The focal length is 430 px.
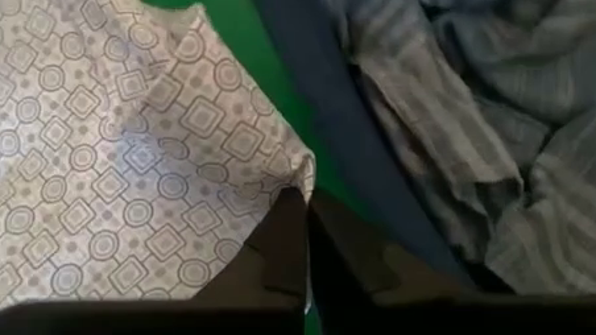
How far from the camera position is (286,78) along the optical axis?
350 mm

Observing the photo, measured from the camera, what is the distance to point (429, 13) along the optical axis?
29.2 centimetres

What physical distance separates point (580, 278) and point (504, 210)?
0.052 meters

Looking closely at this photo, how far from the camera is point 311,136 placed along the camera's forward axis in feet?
1.083

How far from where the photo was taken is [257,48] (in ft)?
1.176

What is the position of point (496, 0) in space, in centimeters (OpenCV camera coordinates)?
(12.2, -10.4, 27.0)

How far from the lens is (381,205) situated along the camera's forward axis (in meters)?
0.311

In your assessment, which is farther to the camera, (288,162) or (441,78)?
(441,78)

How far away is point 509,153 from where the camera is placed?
268mm

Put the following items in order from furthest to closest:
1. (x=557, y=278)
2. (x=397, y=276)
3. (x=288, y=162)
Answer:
(x=557, y=278) → (x=288, y=162) → (x=397, y=276)

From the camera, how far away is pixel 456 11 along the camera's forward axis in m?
0.278

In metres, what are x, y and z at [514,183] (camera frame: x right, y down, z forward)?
(0.133, 0.010, 0.277)

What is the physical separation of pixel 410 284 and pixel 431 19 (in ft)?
0.866

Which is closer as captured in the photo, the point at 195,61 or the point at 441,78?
the point at 195,61

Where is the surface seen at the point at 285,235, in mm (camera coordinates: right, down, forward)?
(-3, 12, 79)

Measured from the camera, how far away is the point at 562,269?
25.8cm

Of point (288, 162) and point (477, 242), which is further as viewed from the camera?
point (477, 242)

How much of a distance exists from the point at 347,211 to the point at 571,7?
25.4 cm

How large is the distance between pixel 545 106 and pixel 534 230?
0.248 feet

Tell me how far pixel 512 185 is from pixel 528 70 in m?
0.071

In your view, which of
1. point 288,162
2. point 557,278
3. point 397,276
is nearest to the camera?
point 397,276

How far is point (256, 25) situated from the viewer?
370 millimetres

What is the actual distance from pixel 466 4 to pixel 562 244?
0.154 m
